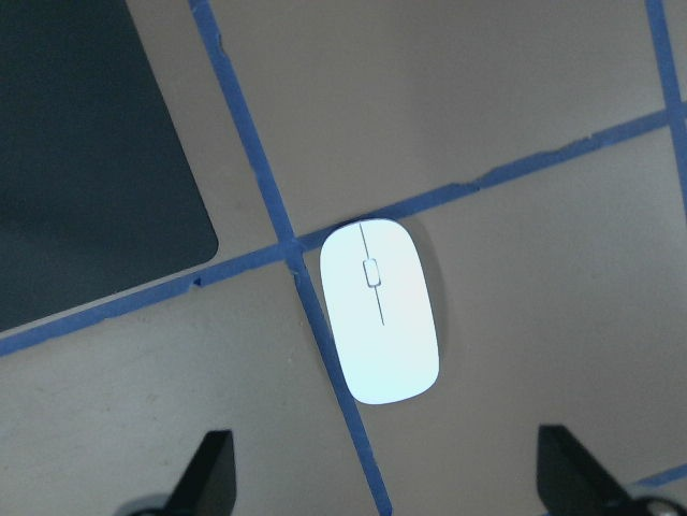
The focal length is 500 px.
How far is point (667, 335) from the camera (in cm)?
32.3
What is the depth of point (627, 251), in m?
0.308
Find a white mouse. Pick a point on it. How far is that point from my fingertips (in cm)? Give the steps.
Where the fingertips would meet: pixel (382, 438), depth ≈ 16.0 cm
White mouse: pixel (373, 278), depth ≈ 28.1 cm
Forward = object depth - fingertip depth = 28.1 - 16.0 = 12.1 cm
Right of the fingertips ≈ 0.4 cm
Down from the fingertips ≈ -4.6 cm
Total distance = sqrt(forward^2 + right^2 + down^2) = sqrt(12.1^2 + 0.4^2 + (-4.6)^2) = 13.0 cm
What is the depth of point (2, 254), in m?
0.278
